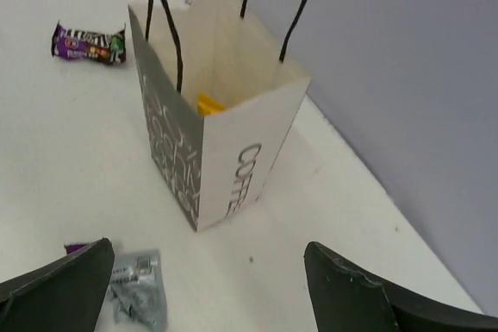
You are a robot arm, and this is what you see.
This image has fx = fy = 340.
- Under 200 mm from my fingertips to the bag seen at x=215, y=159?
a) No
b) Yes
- b) Yes
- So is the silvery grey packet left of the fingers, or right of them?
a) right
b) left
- b) left
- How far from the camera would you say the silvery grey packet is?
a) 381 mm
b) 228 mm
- a) 381 mm
